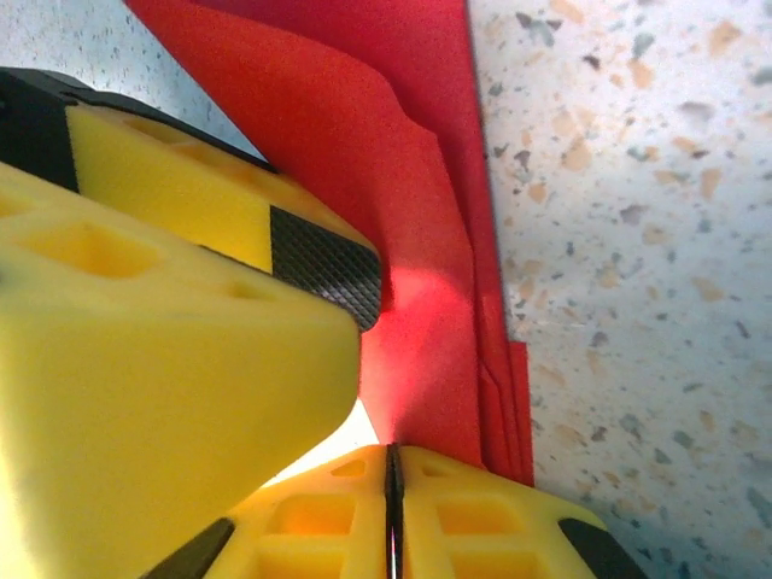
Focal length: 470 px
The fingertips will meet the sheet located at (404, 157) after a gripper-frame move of 0.1 cm to the right, 5.8 cm up and 1.0 cm forward.
